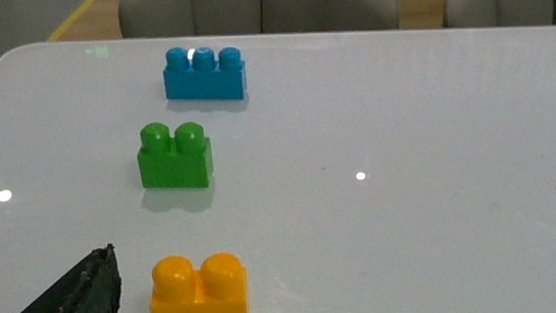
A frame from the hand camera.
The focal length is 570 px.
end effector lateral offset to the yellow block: 6 centimetres to the left
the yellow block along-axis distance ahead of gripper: 19 centimetres
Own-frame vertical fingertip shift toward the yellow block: down
